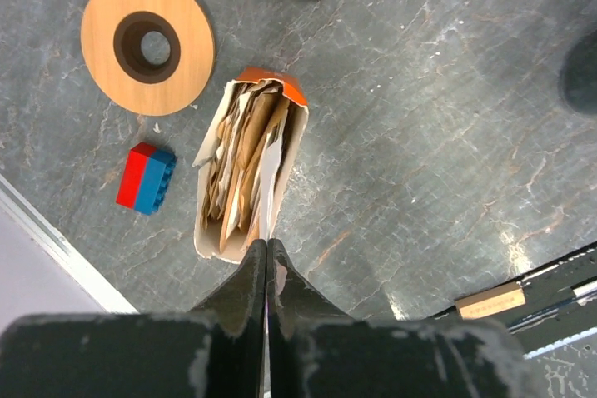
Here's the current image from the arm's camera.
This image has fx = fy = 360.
1. what length is the red-and-blue brick
Give it in mm. Just the number. If it isn't there, say "NOT_FOUND".
71
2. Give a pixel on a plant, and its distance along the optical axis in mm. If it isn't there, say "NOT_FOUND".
NOT_FOUND
